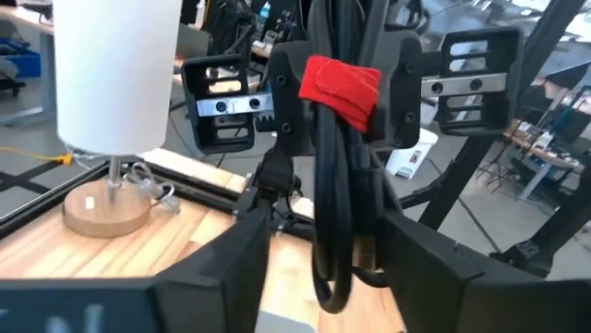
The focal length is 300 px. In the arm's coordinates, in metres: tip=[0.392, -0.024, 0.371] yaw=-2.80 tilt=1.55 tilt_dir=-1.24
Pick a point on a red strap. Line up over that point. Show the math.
Red strap: pixel (339, 84)
Spot straight below the gripper: (325, 221)
Offset right in the image ≈ -0.014 m (measured in the arm's xy plane; from this camera angle, the point appears right of the landing spot)
Offset up in the image ≈ 0.001 m
Image right, in the arm's axes = (cos(yaw), sin(yaw)) = (cos(-2.80), sin(-2.80)) = (-0.942, -0.335)
Image up, in the arm's axes = (-sin(yaw), cos(yaw)) = (0.335, -0.942)
Move = offset right * image right + offset up * image up = -0.014 * (-0.942, -0.335) + 0.001 * (0.335, -0.942) = (0.014, 0.004) m
Goal = tip + move = (0.392, -0.024) + (0.014, 0.004) = (0.406, -0.020) m
Length of the move = sqrt(0.014^2 + 0.004^2) = 0.015 m
Lined up before moving (within 0.02 m)? 0.015 < 0.02, so yes
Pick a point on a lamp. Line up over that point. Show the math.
Lamp: pixel (115, 35)
Spot straight below the gripper: (325, 221)
Offset right in the image ≈ -0.262 m
Offset up in the image ≈ 0.327 m
Image right, in the arm's axes = (cos(yaw), sin(yaw)) = (cos(-2.80), sin(-2.80)) = (-0.942, -0.335)
Image up, in the arm's axes = (-sin(yaw), cos(yaw)) = (0.335, -0.942)
Move = offset right * image right + offset up * image up = -0.262 * (-0.942, -0.335) + 0.327 * (0.335, -0.942) = (0.356, -0.220) m
Goal = tip + move = (0.392, -0.024) + (0.356, -0.220) = (0.748, -0.244) m
Length of the move = sqrt(0.356^2 + (-0.220)^2) = 0.418 m
Lined up before moving (within 0.02 m)? 0.418 >= 0.02, so no
